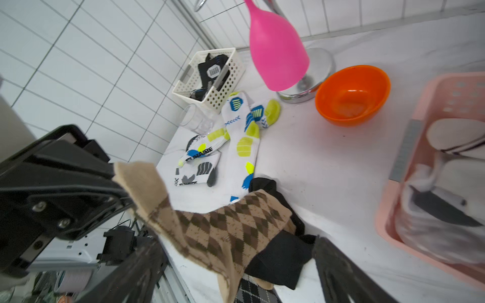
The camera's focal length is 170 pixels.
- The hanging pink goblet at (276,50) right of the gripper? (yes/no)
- Yes
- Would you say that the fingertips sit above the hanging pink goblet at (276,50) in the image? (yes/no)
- No
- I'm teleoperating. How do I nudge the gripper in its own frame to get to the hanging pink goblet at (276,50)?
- Right 5.9 cm; up 10.1 cm; forward 22.8 cm
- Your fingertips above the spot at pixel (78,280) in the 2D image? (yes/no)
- Yes
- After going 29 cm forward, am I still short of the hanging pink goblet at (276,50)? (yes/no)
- No
